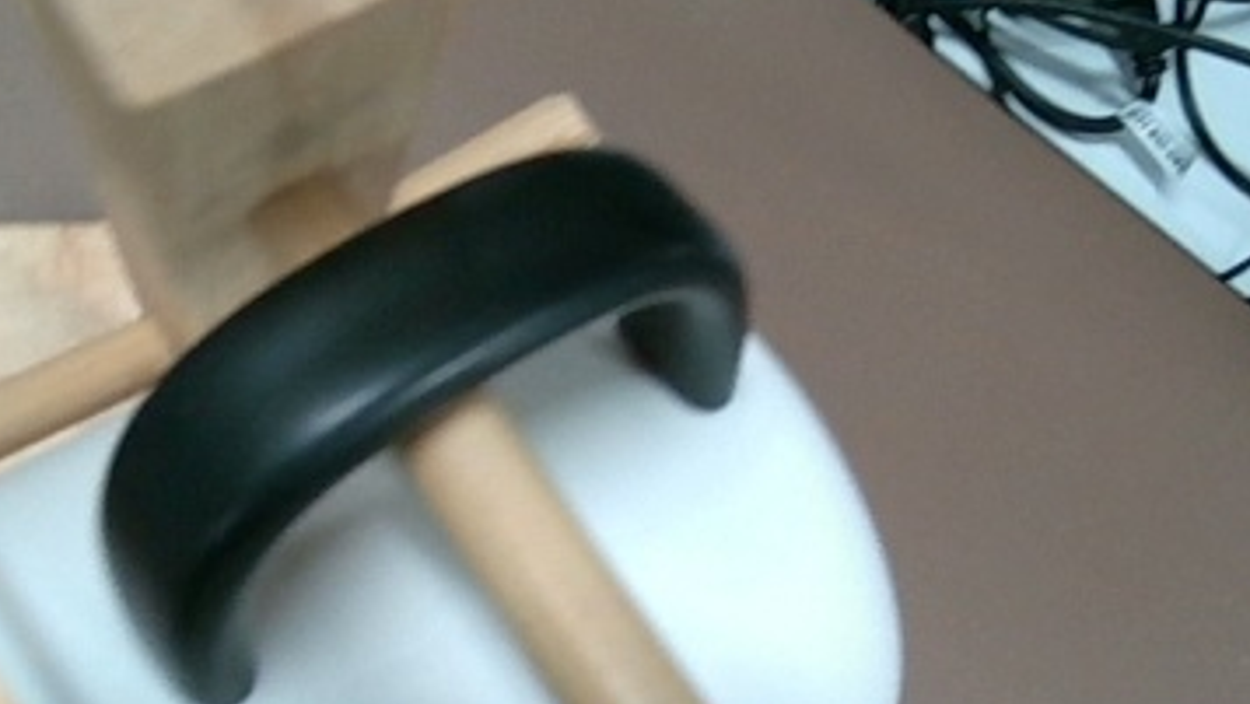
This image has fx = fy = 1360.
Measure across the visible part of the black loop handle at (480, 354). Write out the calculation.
Physical size ≈ 5.6 cm
Edges: (118, 577), (703, 218)
Apparent size = sqrt((703 - 118)^2 + (577 - 218)^2) = 686 px
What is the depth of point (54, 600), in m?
0.125
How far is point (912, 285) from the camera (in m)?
0.468
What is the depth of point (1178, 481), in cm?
48.2
